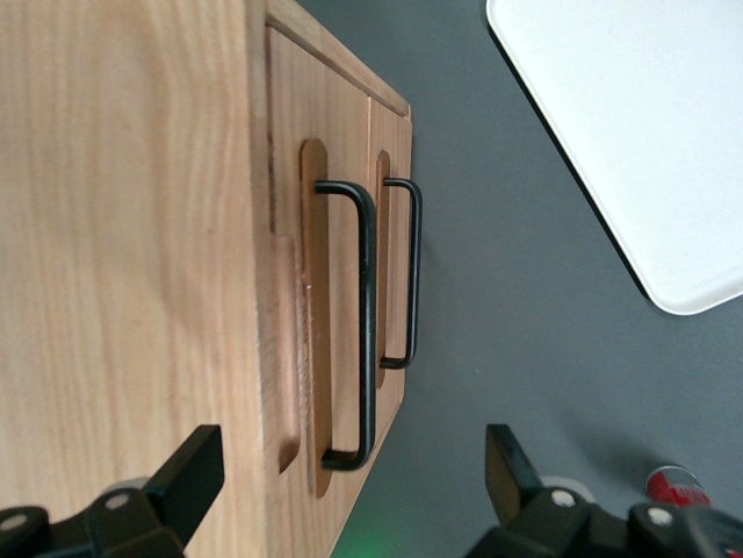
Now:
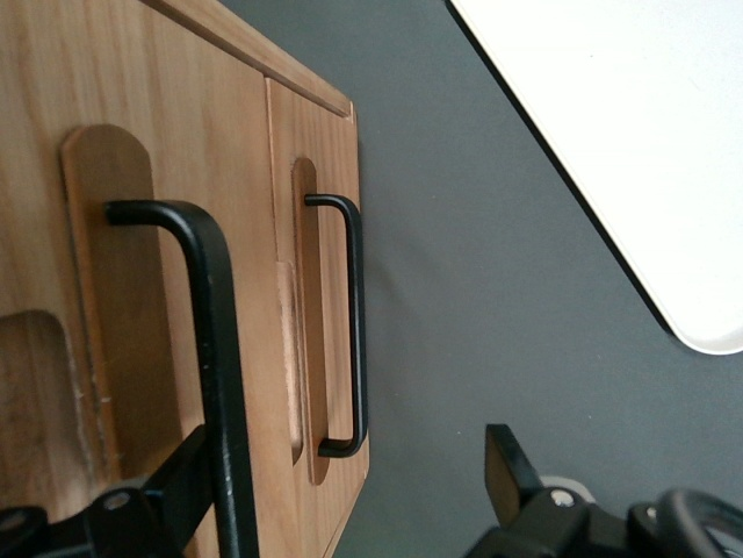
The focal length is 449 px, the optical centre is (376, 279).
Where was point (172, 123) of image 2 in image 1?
[332, 134]
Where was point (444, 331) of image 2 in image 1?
[470, 289]
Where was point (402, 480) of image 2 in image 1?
[429, 408]
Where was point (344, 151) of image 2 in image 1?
[404, 145]
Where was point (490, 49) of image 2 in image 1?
[521, 69]
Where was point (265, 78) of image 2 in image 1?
[367, 97]
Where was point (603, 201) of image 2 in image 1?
[601, 192]
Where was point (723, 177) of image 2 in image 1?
[695, 178]
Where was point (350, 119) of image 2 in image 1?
[407, 118]
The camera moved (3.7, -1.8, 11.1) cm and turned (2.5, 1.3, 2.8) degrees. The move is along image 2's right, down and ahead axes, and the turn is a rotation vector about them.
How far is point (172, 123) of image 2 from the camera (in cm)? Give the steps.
Match in image 1: (332, 134)
Lens distortion: small
Corrected for the turn = (332, 134) rotated by (-2.5, -1.3, -2.8) degrees = (316, 158)
Disparity in x = 316 - 172 = 144 px
Pixels from centre = 316 - 376 = -60 px
Depth = (focal length * move right - pixels from centre * move ahead) / disparity = (449 * 3.7 - (-60) * 11.1) / 144 = (1661.3 - (-666)) / 144 = 2327.3 / 144 = 16.2 cm
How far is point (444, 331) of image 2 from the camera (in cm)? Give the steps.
Match in image 1: (470, 289)
Lens distortion: small
Corrected for the turn = (470, 289) rotated by (-2.5, -1.3, -2.8) degrees = (460, 304)
Disparity in y = 304 - 331 = -27 px
Pixels from centre = 304 - 279 = 25 px
Depth = (focal length * move down - pixels from centre * move ahead) / disparity = (449 * (-1.8) - 25 * 11.1) / (-27) = (-808.2 - 277.5) / (-27) = -1085.7 / (-27) = 40.2 cm
